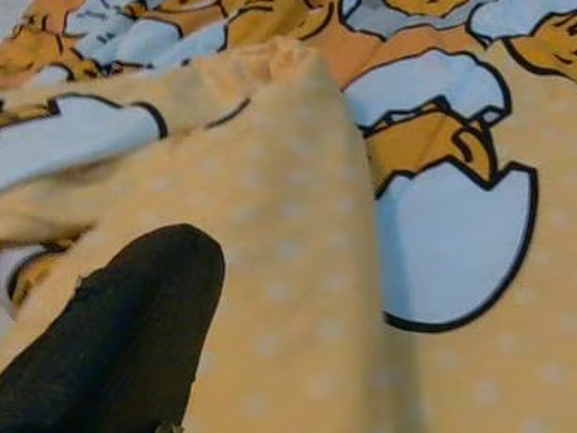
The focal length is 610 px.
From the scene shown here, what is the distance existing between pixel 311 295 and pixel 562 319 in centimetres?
11.6

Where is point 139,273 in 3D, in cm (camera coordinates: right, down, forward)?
(-1.9, 0.7, 8.3)

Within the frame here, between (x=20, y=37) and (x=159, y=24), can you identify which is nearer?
(x=159, y=24)

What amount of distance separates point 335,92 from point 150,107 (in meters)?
0.123

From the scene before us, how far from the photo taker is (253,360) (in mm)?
256

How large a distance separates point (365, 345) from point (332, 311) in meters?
0.021

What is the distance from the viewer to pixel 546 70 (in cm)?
39.7

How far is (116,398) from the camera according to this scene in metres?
0.067

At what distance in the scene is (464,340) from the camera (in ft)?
0.914

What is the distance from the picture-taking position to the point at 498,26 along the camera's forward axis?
46.5cm

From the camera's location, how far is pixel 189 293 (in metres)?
0.091

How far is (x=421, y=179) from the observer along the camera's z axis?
1.188 feet

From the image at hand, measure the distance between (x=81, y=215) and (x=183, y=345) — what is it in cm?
29.1

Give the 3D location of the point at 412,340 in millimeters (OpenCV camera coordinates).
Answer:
(59, 59, 286)

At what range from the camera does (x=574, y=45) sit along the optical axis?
415mm

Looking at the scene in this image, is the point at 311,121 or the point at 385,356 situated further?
the point at 311,121

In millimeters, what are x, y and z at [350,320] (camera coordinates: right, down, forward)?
(27, 46, 266)

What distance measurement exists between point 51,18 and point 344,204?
65.2 centimetres

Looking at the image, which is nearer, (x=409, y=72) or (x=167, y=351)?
(x=167, y=351)

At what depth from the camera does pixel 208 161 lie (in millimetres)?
341

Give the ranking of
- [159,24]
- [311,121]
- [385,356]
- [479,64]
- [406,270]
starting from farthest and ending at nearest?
[159,24]
[479,64]
[311,121]
[406,270]
[385,356]

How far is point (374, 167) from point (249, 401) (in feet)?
0.602

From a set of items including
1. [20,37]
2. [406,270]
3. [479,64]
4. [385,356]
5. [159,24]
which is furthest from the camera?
[20,37]
